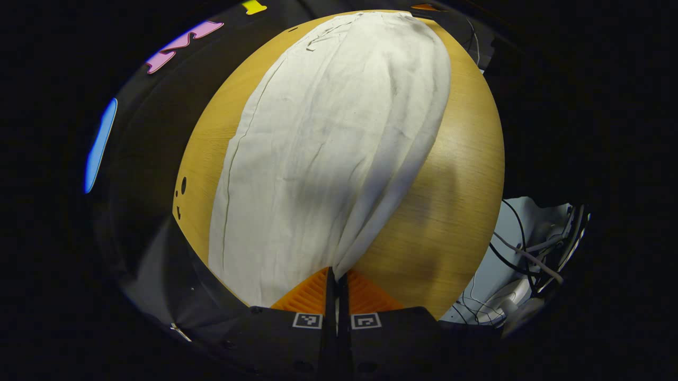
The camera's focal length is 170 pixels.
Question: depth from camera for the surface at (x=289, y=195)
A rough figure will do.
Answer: 17 centimeters from the camera.

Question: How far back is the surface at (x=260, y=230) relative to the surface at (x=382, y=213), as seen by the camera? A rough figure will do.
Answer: The surface at (x=260, y=230) is 5 centimeters farther back.

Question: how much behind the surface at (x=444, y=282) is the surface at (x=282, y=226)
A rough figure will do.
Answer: Estimated 6 centimeters.

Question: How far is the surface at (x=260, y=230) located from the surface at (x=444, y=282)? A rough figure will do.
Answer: roughly 21 centimeters

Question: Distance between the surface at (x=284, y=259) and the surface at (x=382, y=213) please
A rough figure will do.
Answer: It's about 12 centimeters.

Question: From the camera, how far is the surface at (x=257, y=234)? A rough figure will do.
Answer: The depth is 19 centimeters.

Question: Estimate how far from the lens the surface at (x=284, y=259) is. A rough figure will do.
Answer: Looks like 17 centimeters.

